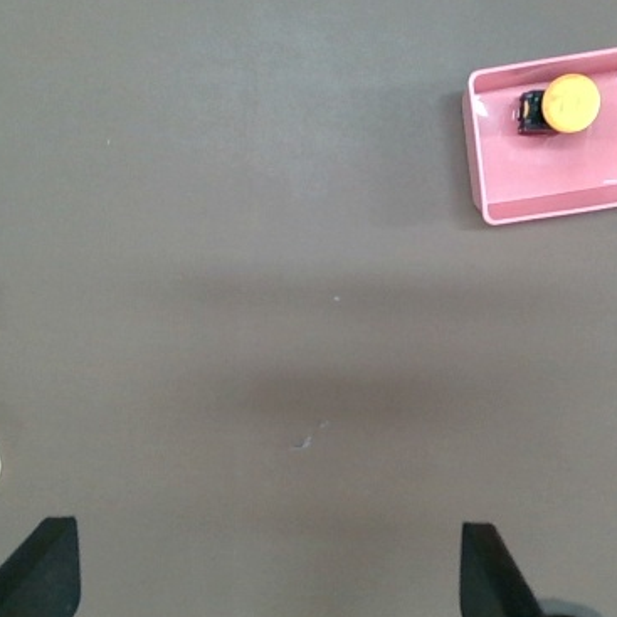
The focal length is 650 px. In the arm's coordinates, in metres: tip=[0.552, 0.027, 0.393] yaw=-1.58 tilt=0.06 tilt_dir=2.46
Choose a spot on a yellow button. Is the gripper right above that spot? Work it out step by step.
Yellow button: pixel (570, 101)
Spot straight below the gripper: (319, 294)
Offset right in the image ≈ 0.177 m
Offset up in the image ≈ 0.146 m
Image right, in the arm's axes = (cos(yaw), sin(yaw)) = (cos(-1.58), sin(-1.58)) = (-0.009, -1.000)
Image up, in the arm's axes = (-sin(yaw), cos(yaw)) = (1.000, -0.009)
Move = offset right × image right + offset up × image up = 0.177 × (-0.009, -1.000) + 0.146 × (1.000, -0.009) = (0.144, -0.178) m
Goal = tip + move = (0.552, 0.027) + (0.144, -0.178) = (0.696, -0.151) m
Length of the move = √(0.144² + (-0.178)²) = 0.229 m
Lined up (within 0.02 m)? 0.229 ≥ 0.02, so no
